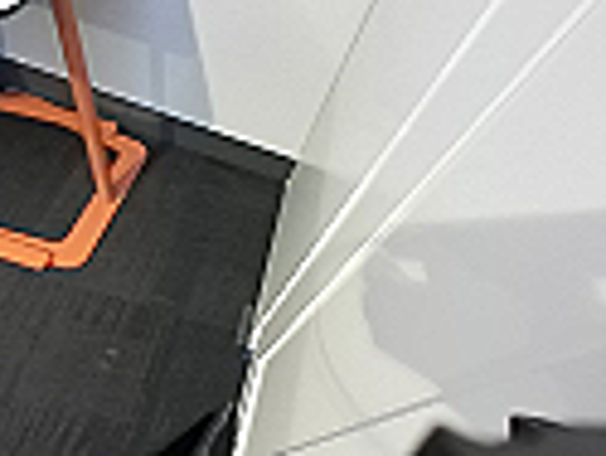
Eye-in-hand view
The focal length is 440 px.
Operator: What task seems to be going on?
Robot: Unclear; no object is being handled.
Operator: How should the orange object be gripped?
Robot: By its upright bar, gently but firmly.
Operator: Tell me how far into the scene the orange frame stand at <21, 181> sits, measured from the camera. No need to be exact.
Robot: Close to 102 centimetres.
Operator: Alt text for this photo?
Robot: An orange metal frame stands on dark carpet beside glossy white surfaces.
